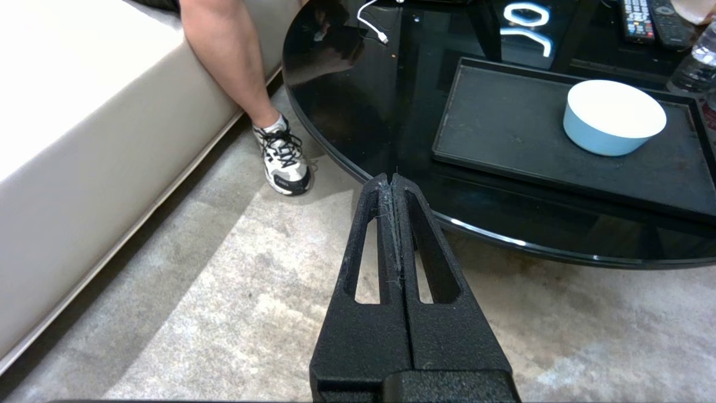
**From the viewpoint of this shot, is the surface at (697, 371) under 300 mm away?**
no

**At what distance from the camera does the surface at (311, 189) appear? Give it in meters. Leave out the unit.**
1.072

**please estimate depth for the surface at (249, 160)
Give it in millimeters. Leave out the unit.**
1144

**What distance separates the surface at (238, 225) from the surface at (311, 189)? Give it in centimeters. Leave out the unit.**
22.3

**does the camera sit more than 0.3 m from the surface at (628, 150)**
yes

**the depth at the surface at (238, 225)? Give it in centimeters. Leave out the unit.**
99.7

